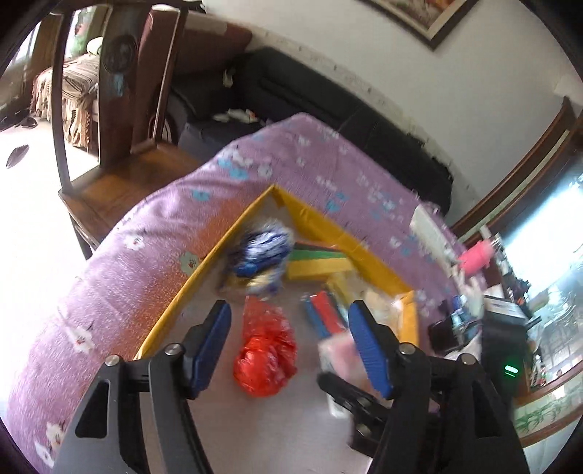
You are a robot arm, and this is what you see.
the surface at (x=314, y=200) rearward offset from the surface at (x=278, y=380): 19.1 centimetres
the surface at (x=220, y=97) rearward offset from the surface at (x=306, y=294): 83.0 centimetres
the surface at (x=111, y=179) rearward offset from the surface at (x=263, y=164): 14.6 centimetres
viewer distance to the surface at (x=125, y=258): 14.1 centimetres
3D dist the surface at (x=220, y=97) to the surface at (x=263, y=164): 111.1 centimetres
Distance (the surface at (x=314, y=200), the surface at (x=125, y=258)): 25.4 centimetres
